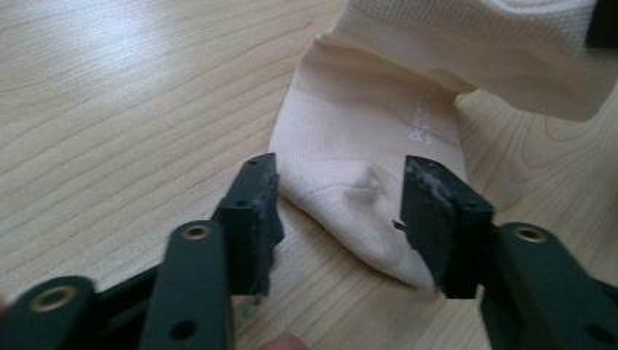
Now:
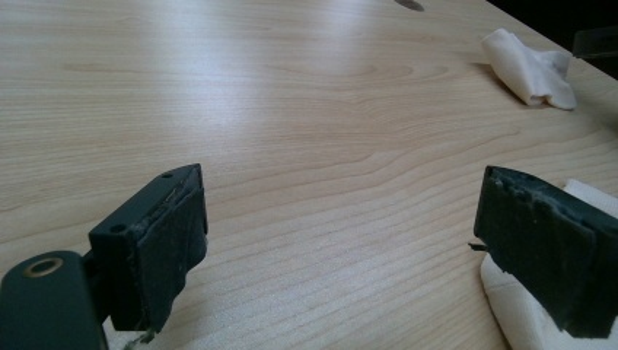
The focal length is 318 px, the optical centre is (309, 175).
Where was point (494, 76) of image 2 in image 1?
out of view
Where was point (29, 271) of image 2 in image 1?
on the gripper
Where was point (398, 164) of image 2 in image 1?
[21, 144]
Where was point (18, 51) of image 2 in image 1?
out of view
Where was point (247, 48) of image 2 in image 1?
out of view
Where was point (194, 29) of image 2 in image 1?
out of view
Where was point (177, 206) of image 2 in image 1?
on the gripper
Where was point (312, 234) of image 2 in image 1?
out of view
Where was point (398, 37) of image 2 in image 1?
out of view
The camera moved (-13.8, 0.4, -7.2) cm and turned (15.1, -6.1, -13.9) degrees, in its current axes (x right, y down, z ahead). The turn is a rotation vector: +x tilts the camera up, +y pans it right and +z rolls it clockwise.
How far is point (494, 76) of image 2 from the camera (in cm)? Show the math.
In image 1: out of view, so can't triangulate
Depth ≈ 33.1 cm
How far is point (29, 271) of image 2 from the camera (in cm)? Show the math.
In image 1: it moves with the camera, so can't triangulate
Depth ≈ 5.8 cm
